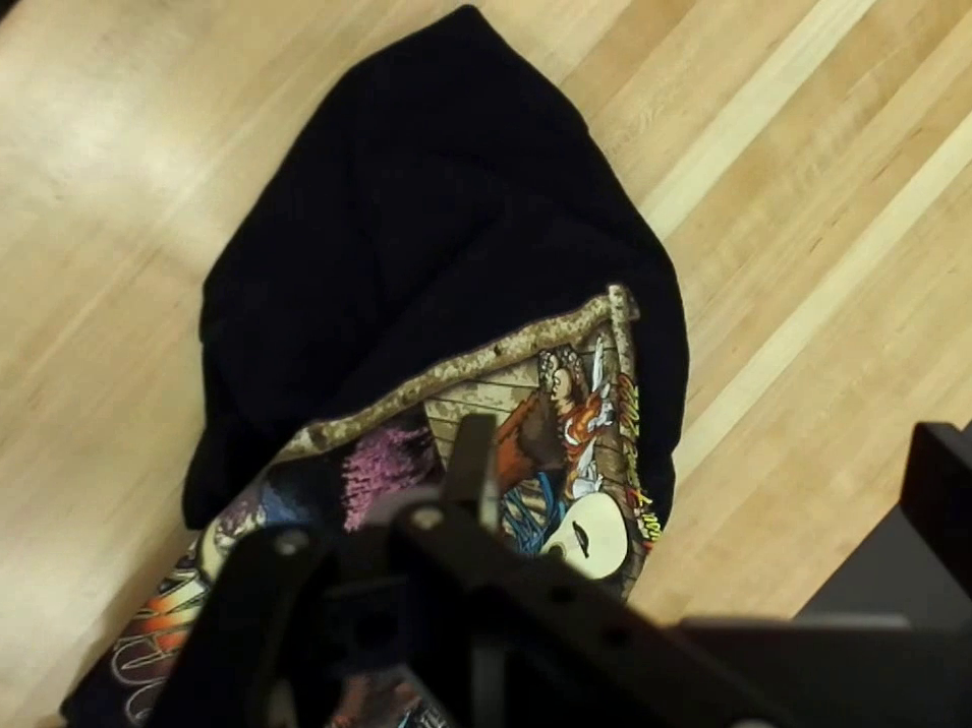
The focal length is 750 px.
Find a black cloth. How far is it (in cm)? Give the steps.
Position in the image: (444, 222)
Opposite edges: (212, 269), (669, 260)
Span in pixels = √((669 − 212)² + (269 − 260)²) = 457 px
Actual span ≈ 22.7 cm
Distance from the camera = focal length × actual span ÷ span in pixels = 750 × 22.7 ÷ 457 = 37.3 cm
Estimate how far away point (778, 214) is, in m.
0.44
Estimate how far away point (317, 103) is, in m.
0.34
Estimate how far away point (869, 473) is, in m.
0.54
